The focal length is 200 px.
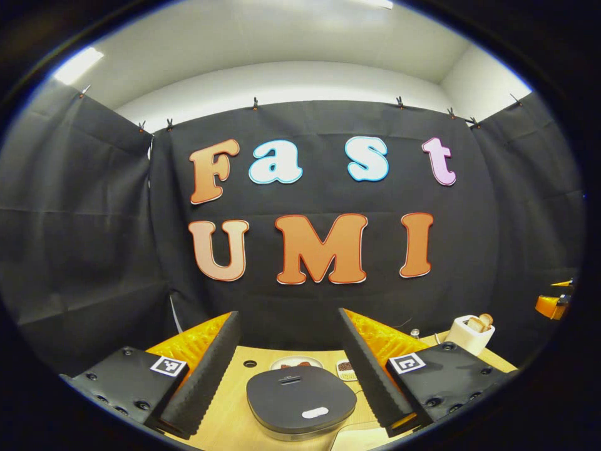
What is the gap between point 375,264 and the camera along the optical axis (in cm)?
75.9

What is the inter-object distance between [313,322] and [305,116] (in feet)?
3.508

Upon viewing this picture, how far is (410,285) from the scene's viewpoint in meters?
0.742

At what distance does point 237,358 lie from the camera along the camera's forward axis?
677 mm

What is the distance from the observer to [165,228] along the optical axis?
0.867m

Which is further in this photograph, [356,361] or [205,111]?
[205,111]

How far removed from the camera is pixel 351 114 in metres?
0.800

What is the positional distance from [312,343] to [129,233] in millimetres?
1045

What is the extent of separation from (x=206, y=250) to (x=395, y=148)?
101.6 centimetres

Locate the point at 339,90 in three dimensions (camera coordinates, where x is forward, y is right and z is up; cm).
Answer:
(84.5, 23.0, 83.6)

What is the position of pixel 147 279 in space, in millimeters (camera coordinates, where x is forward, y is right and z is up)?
(730, -740, -297)

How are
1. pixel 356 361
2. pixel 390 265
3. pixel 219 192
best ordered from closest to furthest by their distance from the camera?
1. pixel 356 361
2. pixel 390 265
3. pixel 219 192

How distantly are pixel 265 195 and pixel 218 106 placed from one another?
697 millimetres

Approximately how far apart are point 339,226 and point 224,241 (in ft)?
1.613

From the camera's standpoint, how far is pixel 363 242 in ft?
2.506

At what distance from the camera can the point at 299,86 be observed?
85.7cm

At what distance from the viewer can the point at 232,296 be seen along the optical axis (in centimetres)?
83.6

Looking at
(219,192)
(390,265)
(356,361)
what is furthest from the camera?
(219,192)

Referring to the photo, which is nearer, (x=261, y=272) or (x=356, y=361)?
(x=356, y=361)

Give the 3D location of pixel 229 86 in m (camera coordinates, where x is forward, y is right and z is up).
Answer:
(0.868, -0.401, 0.954)

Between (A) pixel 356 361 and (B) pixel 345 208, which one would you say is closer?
(A) pixel 356 361

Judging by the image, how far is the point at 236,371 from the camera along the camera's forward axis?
1.881 feet

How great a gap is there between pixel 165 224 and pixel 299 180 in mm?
728
